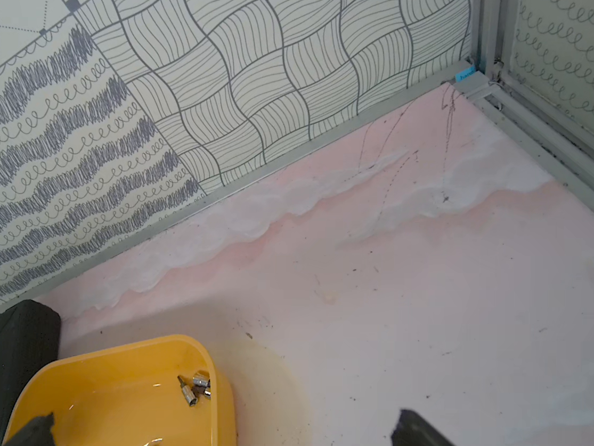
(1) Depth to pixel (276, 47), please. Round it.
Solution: 0.41 metres from the camera.
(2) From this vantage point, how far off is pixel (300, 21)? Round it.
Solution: Approximately 0.40 metres.
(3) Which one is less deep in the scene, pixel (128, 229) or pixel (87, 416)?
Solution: Pixel (87, 416) is nearer the lens.
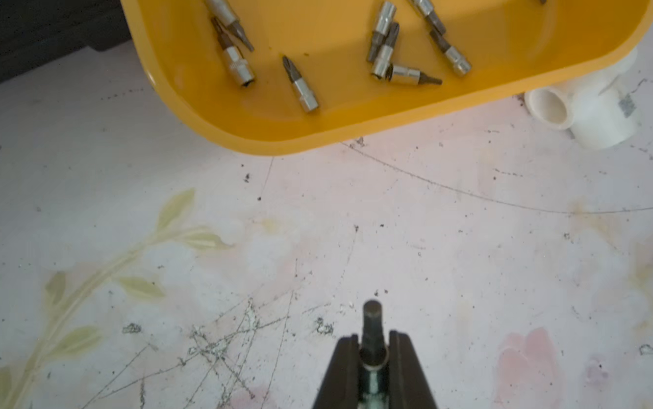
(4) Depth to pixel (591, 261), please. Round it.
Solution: 0.22 metres from the camera.
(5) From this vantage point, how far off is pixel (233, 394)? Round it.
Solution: Approximately 0.23 metres.
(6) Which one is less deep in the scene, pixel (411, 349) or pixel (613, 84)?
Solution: Pixel (411, 349) is nearer the lens.
